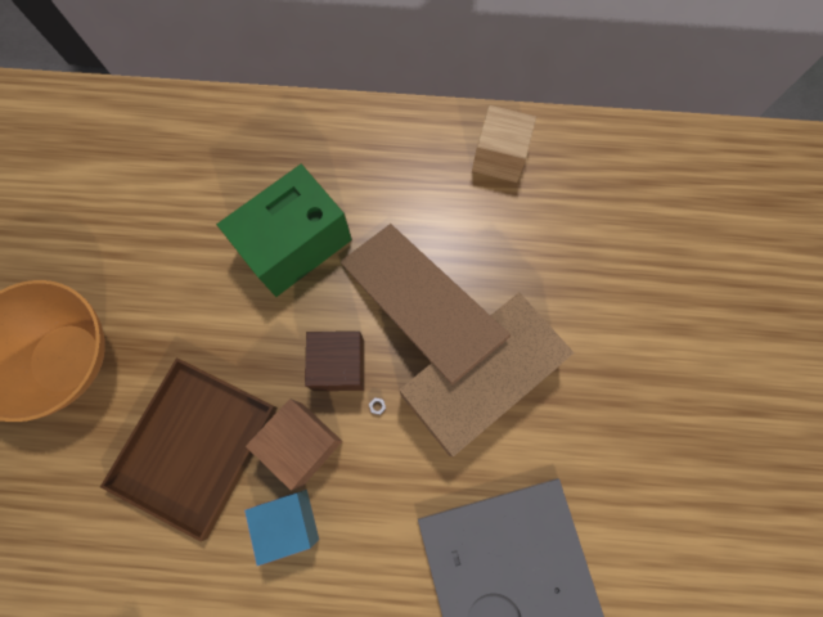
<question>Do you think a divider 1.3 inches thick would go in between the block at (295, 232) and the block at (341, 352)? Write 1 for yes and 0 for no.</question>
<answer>1</answer>
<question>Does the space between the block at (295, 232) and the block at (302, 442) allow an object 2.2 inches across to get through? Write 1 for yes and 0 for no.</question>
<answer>1</answer>
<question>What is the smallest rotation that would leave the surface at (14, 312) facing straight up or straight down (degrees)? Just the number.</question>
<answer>62</answer>
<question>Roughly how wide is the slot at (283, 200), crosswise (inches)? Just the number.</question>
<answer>0.4</answer>
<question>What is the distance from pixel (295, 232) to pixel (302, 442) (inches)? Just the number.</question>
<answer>6.8</answer>
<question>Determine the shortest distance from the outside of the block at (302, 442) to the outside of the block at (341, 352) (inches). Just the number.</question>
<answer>0.6</answer>
